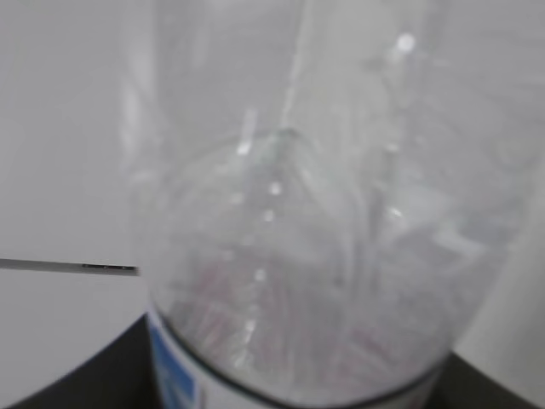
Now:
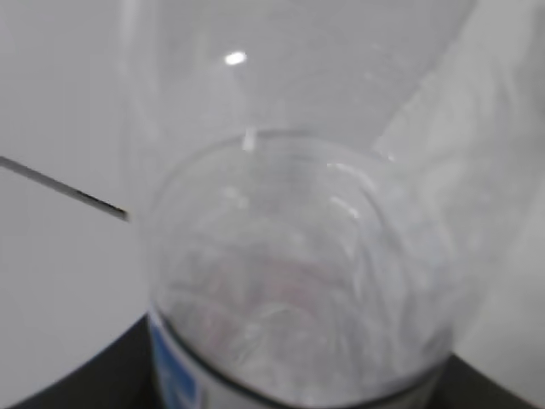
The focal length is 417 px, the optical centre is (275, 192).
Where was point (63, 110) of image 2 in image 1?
[42, 199]
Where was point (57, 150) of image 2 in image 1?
[52, 238]
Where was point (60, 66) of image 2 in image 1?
[21, 161]
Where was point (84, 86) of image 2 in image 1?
[51, 169]
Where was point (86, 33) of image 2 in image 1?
[31, 121]
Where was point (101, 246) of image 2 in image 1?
[128, 308]
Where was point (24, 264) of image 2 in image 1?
[65, 355]
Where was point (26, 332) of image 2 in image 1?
out of view
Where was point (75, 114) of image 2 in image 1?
[54, 198]
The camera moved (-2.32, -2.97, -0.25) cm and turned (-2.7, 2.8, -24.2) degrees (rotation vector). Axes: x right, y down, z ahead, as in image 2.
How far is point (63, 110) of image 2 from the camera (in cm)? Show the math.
In image 1: (42, 199)
Lens distortion: small
Corrected for the turn = (42, 199) rotated by (2.7, -2.8, 24.2) degrees = (36, 76)
Parallax in y = 76 - 110 = -34 px
Pixels from centre = 76 - 192 = -116 px
Depth = (focal length · move down - pixels from centre · move ahead) / parallax = (417 · (-2.97) - (-116) · (-0.25)) / (-34) = (-1238.49 - 29) / (-34) = -1267.49 / (-34) = 37.3 cm
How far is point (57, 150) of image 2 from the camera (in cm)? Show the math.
In image 1: (52, 238)
Lens distortion: small
Corrected for the turn = (52, 238) rotated by (2.7, -2.8, 24.2) degrees = (30, 117)
Parallax in y = 117 - 150 = -33 px
Pixels from centre = 117 - 192 = -75 px
Depth = (focal length · move down - pixels from centre · move ahead) / parallax = (417 · (-2.97) - (-75) · (-0.25)) / (-33) = (-1238.49 - 18.75) / (-33) = -1257.24 / (-33) = 38.1 cm
